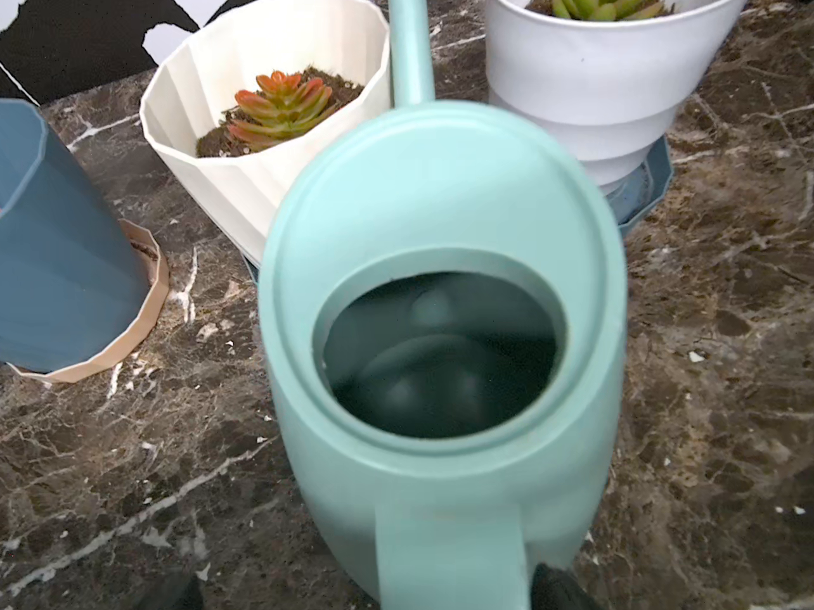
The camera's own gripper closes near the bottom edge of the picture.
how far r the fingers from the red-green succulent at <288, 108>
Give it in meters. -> 0.235 m
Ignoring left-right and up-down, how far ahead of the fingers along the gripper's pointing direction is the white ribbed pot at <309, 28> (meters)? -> 0.252 m
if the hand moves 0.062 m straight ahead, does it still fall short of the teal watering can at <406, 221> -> no
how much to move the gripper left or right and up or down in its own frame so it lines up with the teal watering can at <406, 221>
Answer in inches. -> 0.4 in to the right, then 2.6 in up
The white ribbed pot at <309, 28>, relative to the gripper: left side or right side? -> left
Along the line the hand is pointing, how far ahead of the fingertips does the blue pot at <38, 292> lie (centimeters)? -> 16.2 cm
